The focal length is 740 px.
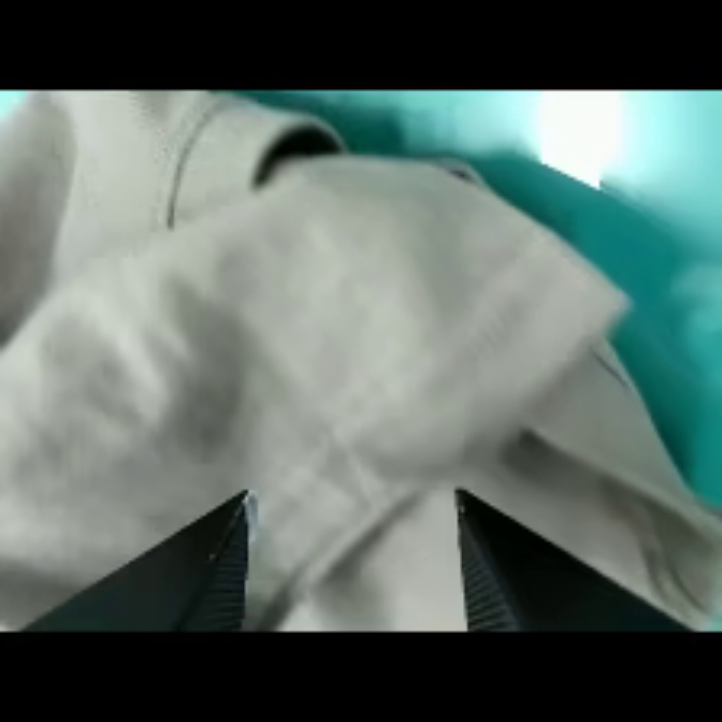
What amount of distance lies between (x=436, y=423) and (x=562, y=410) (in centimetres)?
2.7

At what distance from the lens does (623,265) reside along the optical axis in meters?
0.162

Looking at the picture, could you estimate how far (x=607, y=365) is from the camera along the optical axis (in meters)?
0.158

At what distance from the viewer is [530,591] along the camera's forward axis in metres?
0.117

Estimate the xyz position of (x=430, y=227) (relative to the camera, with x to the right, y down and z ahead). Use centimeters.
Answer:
(2.5, -3.7, 15.7)

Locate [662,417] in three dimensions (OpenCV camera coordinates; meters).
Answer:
(0.077, 0.004, 0.163)

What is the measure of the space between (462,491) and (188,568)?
6.8 centimetres

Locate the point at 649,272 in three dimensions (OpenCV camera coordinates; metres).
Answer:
(0.072, -0.028, 0.159)

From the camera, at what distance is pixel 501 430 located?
6.38 inches

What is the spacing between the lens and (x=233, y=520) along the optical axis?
0.493 feet

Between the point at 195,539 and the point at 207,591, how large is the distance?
0.011 meters

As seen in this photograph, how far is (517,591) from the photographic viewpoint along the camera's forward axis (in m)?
0.121

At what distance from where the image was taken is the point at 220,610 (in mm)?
142

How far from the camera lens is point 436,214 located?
158 millimetres

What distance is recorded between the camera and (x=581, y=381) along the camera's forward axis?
157 millimetres
